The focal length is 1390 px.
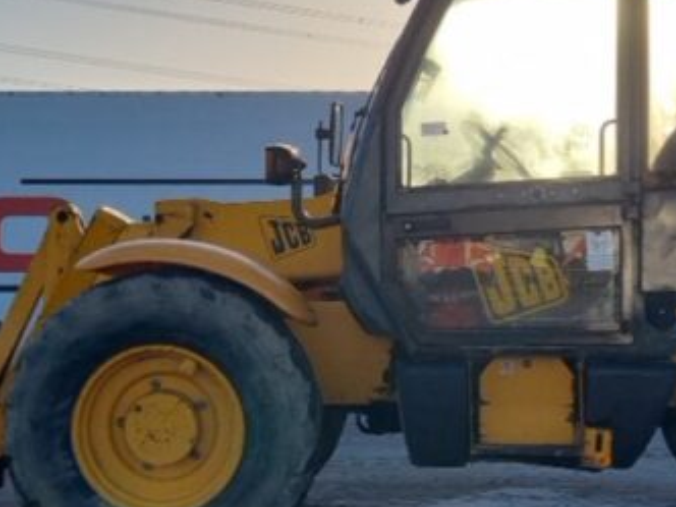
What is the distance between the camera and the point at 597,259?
510 cm

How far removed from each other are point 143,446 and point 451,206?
1.45 m

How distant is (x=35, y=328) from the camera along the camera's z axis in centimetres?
542

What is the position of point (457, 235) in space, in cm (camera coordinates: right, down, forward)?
(44, -7, 515)

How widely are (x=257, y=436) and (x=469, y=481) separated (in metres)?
2.69

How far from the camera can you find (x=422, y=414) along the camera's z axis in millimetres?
5119

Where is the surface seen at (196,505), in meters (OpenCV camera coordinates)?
(-0.52, 0.93, 5.11)

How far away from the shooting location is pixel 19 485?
5.10 metres

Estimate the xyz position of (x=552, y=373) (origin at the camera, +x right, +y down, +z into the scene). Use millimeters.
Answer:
(798, 446, 5149)

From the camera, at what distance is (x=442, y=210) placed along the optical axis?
516cm

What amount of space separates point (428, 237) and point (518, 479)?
277 cm

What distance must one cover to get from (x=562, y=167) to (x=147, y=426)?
182 centimetres

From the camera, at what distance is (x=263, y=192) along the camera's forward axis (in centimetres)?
1177

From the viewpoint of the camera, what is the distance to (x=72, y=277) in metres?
5.63

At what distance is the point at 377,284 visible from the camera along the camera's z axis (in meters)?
5.23

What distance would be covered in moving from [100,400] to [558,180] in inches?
74.5

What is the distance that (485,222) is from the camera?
513 centimetres

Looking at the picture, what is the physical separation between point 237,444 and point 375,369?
66 centimetres
